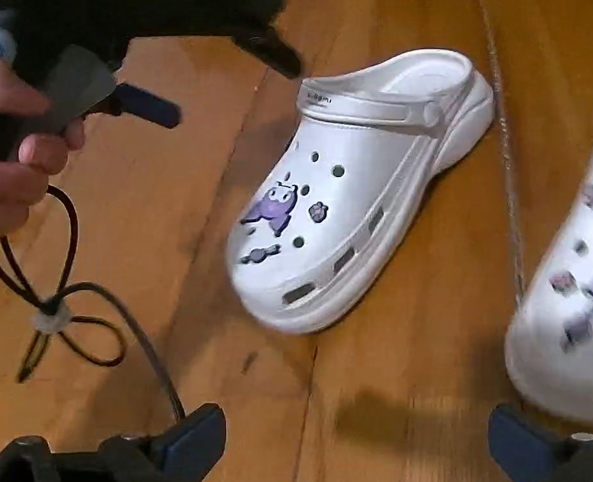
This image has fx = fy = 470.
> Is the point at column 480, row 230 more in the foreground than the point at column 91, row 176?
yes
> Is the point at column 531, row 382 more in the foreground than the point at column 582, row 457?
no
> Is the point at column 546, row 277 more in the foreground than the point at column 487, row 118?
yes
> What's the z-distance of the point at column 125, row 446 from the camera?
9 centimetres
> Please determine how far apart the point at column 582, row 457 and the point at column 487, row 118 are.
34 centimetres
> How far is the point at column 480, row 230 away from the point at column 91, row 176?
55 centimetres
